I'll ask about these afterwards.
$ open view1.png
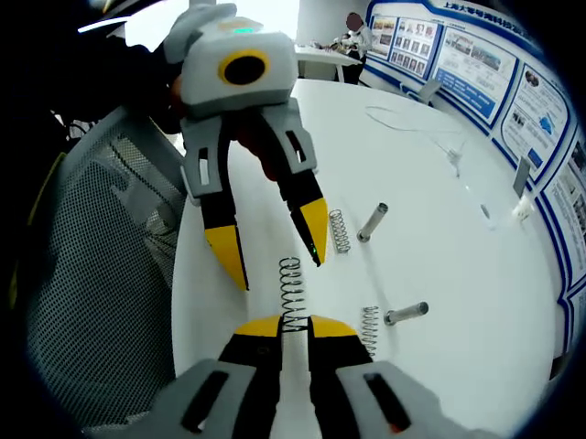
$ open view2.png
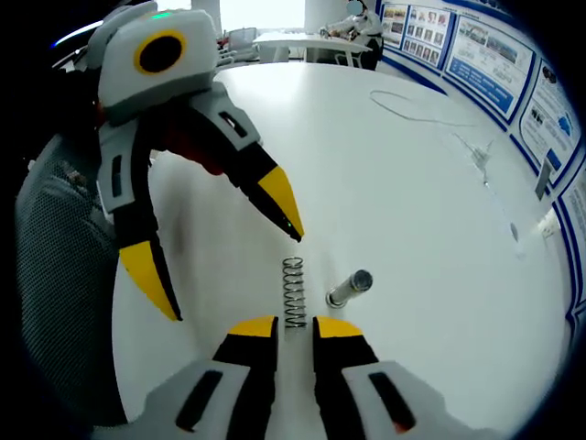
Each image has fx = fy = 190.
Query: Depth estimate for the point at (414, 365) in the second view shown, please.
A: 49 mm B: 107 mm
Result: B
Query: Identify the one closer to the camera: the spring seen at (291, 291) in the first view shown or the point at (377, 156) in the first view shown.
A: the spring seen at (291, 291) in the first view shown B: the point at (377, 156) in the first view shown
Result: A
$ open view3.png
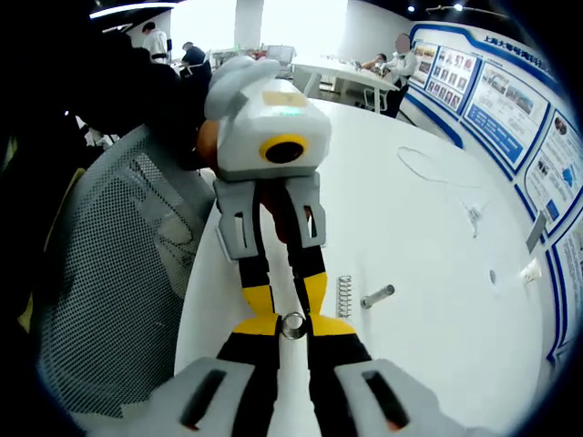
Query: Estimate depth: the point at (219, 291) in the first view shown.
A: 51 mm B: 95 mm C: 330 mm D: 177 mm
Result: D
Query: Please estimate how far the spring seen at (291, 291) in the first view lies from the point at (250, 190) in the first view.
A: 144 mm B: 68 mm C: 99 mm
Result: A
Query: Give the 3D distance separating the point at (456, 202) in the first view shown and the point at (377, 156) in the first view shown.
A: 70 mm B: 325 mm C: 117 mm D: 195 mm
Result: D
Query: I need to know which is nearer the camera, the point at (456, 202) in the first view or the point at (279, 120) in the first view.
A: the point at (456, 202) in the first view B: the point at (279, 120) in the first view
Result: B
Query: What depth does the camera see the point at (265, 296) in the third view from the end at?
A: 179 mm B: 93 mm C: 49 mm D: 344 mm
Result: A
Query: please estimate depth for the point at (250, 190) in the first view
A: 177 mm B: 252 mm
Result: B
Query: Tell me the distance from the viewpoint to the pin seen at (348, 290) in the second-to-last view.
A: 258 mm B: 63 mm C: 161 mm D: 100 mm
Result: D
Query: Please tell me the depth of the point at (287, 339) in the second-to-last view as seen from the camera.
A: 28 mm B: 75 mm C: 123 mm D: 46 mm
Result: C
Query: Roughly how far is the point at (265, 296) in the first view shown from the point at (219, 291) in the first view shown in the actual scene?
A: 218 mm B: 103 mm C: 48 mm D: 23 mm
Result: C
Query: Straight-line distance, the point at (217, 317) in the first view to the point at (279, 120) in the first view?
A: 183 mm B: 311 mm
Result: A
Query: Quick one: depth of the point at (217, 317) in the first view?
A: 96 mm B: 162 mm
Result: B
